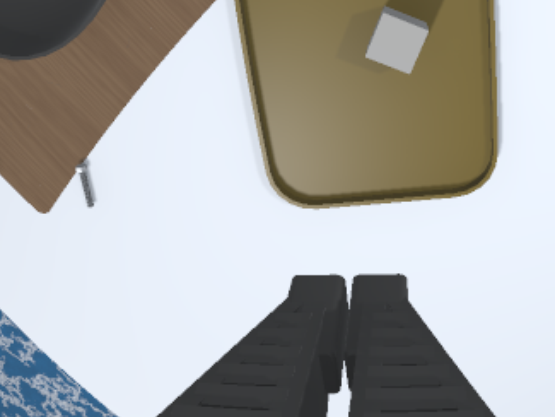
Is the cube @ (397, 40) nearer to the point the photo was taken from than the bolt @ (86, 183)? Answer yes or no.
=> yes
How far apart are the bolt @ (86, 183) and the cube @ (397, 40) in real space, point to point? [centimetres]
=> 28.9cm
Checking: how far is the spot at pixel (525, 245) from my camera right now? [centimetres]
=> 41.3cm
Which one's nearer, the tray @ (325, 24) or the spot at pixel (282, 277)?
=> the tray @ (325, 24)
